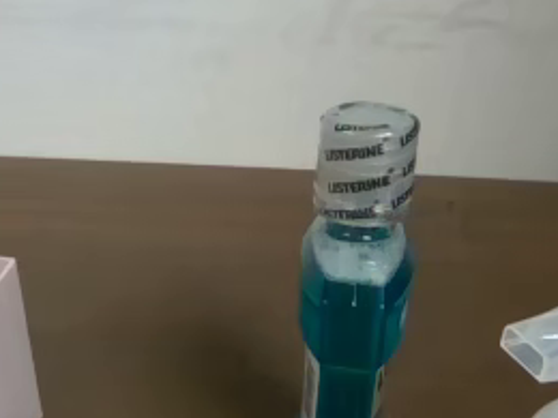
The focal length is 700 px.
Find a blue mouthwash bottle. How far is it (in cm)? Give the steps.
Pixel: (355, 249)
Endpoints: (302, 328), (400, 334)
Size in the image = √((400 − 302)² + (334 − 328)²) = 98 px
True size ≈ 3.2 cm
Depth = focal length × true size / size in the image = 700 × 3.2 / 98 = 22.9 cm
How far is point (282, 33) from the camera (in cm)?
56.3
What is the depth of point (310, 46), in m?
0.565
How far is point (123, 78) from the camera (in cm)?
59.7
